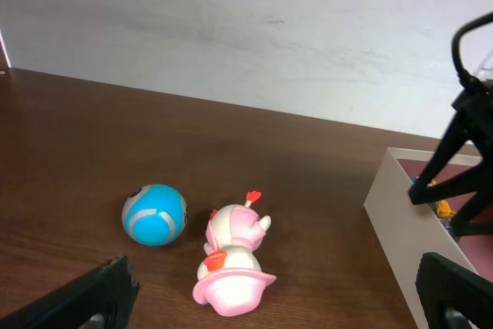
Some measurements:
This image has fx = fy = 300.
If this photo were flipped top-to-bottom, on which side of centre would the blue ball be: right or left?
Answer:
Left
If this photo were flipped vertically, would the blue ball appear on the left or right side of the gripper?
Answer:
Left
